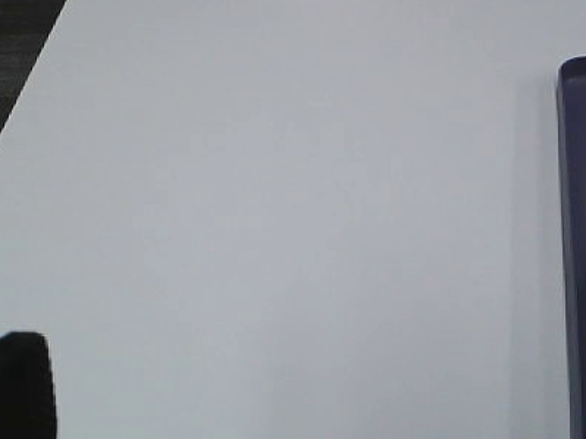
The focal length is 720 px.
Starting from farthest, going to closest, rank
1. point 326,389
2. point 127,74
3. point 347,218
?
point 127,74 → point 347,218 → point 326,389

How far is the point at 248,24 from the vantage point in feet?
2.025

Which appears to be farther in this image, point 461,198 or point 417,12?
point 417,12

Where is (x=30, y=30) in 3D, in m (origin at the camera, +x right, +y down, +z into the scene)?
(-0.691, -0.502, 1.978)

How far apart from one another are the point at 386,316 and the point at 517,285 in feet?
0.272

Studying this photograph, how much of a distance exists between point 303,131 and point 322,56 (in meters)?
0.089

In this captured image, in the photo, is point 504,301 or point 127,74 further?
point 127,74

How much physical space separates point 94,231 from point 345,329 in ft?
0.584

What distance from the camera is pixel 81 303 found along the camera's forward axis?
0.444 m

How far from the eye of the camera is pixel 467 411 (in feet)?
1.245

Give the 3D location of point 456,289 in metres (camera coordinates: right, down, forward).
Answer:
(0.098, 0.043, 0.431)

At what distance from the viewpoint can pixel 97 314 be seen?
0.437 m

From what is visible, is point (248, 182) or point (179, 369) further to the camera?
point (248, 182)

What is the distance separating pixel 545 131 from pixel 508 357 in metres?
0.191

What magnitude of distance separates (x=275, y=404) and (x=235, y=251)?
0.108 m

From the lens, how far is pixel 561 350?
0.398 meters

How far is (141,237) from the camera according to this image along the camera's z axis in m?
0.475

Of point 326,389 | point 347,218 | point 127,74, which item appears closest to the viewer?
point 326,389

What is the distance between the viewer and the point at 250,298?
1.434 ft

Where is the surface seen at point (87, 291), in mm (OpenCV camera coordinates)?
(-122, 43, 449)

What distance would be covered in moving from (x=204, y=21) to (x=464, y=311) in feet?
1.148

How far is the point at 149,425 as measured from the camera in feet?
1.279

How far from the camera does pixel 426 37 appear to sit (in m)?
0.590
